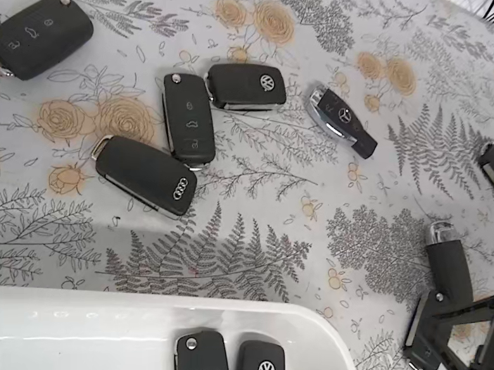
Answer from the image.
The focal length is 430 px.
[request] When handing tools across in bottom-to-top image order, which of the black key at column 185, row 94 or the Audi fob at column 139, row 168 passes over first?
[reply] The Audi fob
[request] A card covers exactly one half of the image, left or right. Which half must it be if the Audi fob at column 139, row 168 is showing?
[reply] Right
[request] A crop window starts centred on the image; to move it farther from the Audi fob at column 139, row 168, should it slide right or left?
[reply] Right
